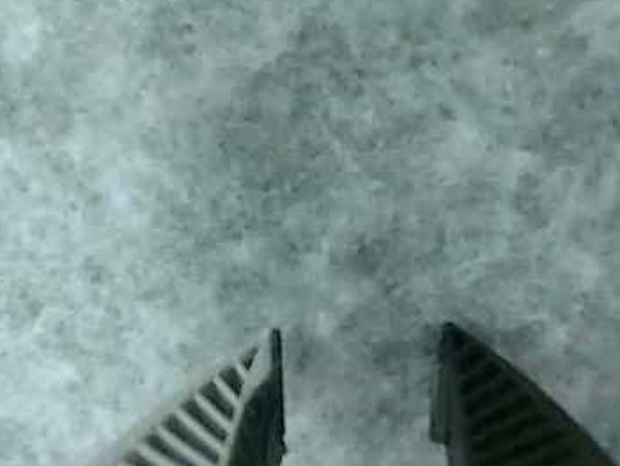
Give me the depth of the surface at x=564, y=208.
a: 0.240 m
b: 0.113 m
b: 0.113 m
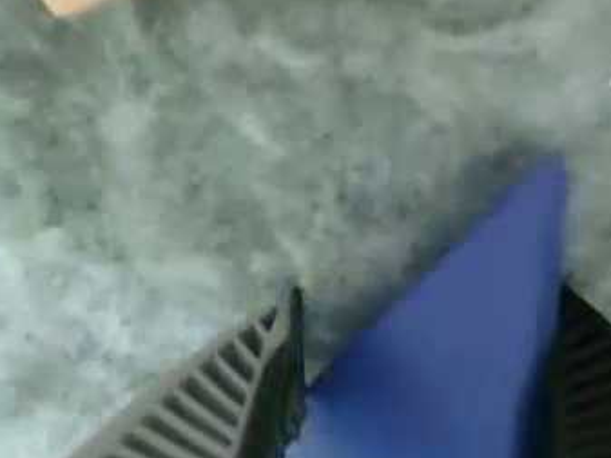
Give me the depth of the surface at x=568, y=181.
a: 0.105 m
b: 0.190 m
a: 0.105 m
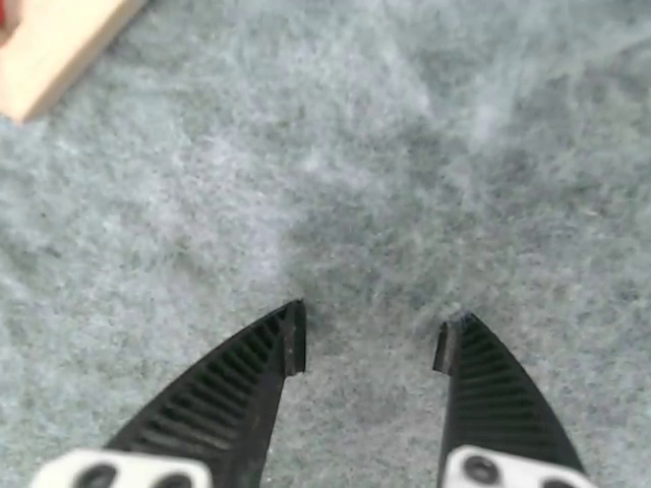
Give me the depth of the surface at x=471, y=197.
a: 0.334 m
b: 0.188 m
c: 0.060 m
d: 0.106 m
d: 0.106 m
